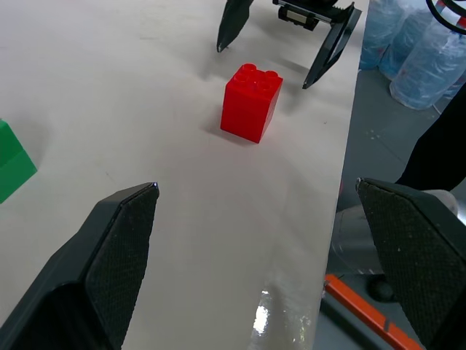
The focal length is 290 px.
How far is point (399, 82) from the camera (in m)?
1.334
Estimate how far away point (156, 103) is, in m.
0.221
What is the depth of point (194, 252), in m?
0.150
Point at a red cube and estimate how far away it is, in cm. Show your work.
Location: (253, 89)
Edge pixels: (237, 135), (259, 70)
Span in the image = sqrt((259 - 237)^2 + (135 - 70)^2) = 69 px
True span ≈ 4.8 cm
Distance from the camera = focal length * true span / span in the image = 290 * 4.8 / 69 = 20.2 cm
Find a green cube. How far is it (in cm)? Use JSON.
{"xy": [17, 167], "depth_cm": 15.4}
